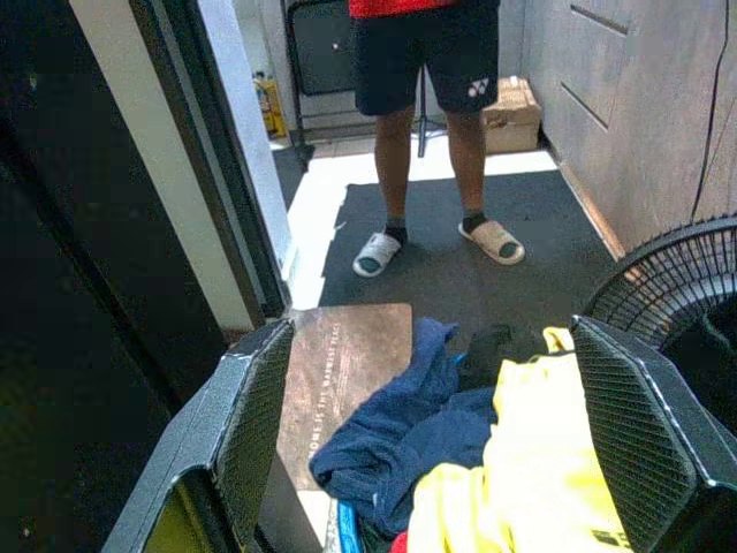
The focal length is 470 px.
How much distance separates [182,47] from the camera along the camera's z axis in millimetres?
896

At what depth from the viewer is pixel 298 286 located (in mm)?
1356

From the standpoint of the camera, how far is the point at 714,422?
0.235 feet

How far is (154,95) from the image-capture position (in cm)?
89.2

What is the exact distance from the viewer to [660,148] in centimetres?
102.5

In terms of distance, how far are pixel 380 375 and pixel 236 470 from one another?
1009mm

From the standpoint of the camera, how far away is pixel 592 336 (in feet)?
0.332

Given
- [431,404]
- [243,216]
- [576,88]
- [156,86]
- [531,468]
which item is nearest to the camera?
[531,468]

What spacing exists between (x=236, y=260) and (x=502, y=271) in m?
0.715

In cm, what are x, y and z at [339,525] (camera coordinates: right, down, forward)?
(-2.6, 18.9, 35.6)

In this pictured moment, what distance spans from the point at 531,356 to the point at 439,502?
17.9 centimetres

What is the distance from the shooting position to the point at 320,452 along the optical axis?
1.367 feet

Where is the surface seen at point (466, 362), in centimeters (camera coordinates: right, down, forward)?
(9.3, 8.3, 46.6)

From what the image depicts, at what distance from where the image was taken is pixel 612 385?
91mm

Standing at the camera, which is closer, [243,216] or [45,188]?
[45,188]

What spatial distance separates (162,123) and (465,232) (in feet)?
2.884

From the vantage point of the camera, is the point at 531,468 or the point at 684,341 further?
the point at 684,341

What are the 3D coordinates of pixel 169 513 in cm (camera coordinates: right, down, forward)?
(-2.8, 3.2, 6.4)

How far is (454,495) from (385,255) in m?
1.063

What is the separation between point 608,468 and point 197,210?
102.8cm

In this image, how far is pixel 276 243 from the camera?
1256mm

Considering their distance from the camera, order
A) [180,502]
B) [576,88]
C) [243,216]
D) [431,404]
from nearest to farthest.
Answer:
[180,502] < [431,404] < [243,216] < [576,88]

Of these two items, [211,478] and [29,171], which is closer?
[211,478]
